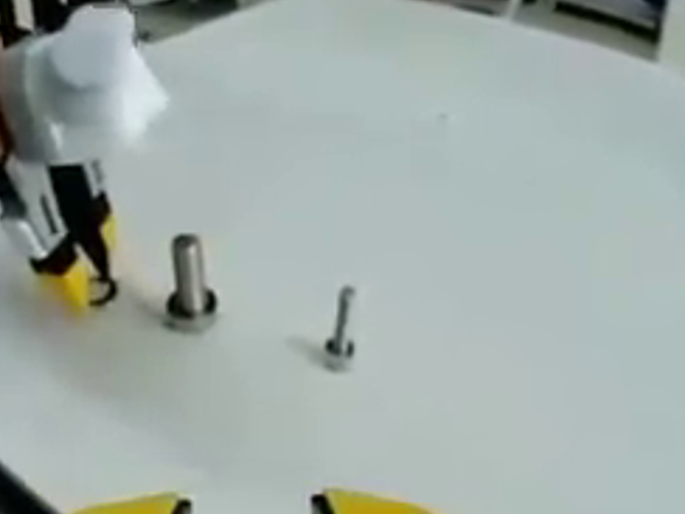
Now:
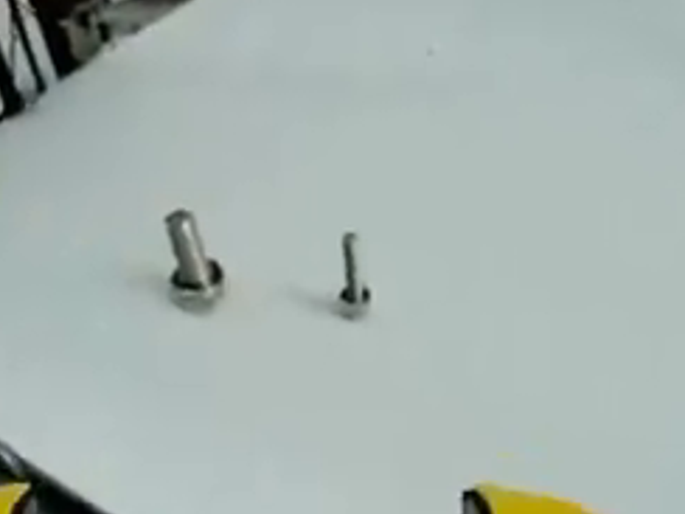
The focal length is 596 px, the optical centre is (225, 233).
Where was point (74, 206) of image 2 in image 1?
hidden
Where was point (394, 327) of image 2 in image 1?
[374, 383]
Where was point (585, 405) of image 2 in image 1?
[547, 486]
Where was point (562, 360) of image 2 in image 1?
[531, 440]
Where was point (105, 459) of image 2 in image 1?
[76, 467]
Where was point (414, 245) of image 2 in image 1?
[405, 307]
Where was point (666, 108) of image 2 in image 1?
[662, 211]
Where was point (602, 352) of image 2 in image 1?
[569, 438]
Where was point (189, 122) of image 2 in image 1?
[199, 144]
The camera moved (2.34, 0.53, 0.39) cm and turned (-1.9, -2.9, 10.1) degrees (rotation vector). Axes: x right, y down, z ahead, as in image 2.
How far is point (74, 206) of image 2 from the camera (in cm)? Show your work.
In image 1: hidden, so can't triangulate
Depth: about 53.7 cm
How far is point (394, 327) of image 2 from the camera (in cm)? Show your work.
In image 1: (374, 383)
Lens distortion: too large to triangulate
Depth: about 34.9 cm
